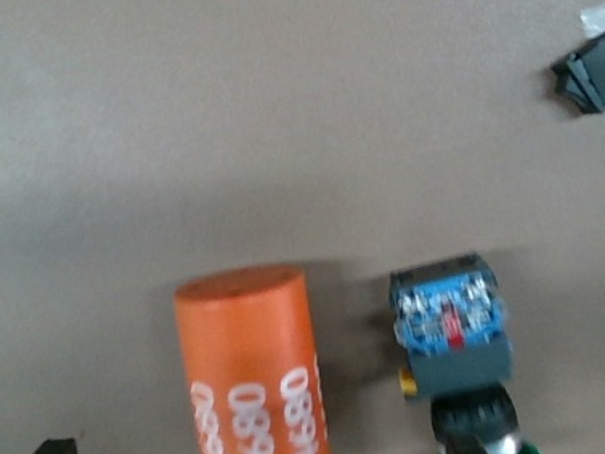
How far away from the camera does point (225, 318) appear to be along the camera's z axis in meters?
0.196

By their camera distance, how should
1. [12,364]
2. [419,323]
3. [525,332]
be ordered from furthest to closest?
[12,364]
[525,332]
[419,323]

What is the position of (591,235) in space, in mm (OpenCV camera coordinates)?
(104, 3, 222)

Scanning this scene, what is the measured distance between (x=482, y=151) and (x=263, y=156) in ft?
0.257

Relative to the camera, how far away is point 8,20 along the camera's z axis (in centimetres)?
22.7

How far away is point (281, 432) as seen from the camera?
0.203 metres

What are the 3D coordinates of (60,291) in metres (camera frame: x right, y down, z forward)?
(-0.095, 0.025, 0.244)

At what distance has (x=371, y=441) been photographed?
0.801 feet

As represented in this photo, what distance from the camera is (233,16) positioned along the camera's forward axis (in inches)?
8.63

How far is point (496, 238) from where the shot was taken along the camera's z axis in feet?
0.739

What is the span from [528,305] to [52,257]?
182mm

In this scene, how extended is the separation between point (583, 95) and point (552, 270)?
0.207 feet

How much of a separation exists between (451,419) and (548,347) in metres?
0.049

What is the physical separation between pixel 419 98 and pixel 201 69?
3.10 inches

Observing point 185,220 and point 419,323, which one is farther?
point 185,220

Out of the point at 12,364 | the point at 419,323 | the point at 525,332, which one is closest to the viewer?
the point at 419,323

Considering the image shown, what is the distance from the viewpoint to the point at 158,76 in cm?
22.5

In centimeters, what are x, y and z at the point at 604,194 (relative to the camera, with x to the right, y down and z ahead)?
(10.7, -1.1, 21.9)

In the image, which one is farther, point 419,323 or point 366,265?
point 366,265

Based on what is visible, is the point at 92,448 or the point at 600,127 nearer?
the point at 600,127

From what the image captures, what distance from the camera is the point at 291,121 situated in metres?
0.224

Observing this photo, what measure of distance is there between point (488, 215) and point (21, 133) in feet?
0.579

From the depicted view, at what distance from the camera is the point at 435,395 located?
0.690 ft
